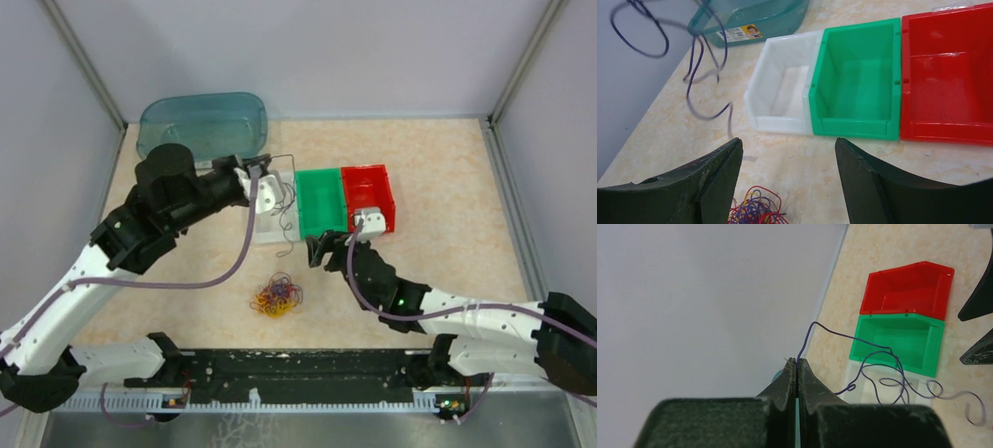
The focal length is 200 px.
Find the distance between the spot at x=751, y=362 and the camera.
26.9 inches.

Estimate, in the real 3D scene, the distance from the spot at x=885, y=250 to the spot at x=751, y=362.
22.0 inches.

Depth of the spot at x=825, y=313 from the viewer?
29.7 inches.

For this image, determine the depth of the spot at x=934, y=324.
16.4 inches.

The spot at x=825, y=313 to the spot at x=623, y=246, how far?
23.5 inches.

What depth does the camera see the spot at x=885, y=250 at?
24.6 inches.

